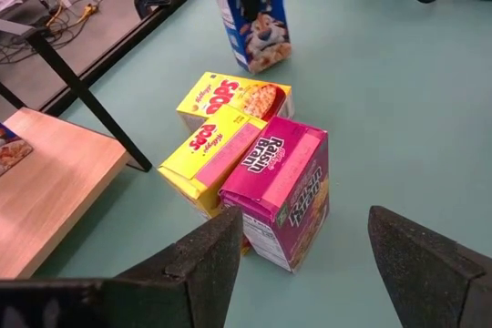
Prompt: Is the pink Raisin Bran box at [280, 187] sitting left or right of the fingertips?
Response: left

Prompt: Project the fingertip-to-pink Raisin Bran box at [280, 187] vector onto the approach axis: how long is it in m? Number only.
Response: 0.065

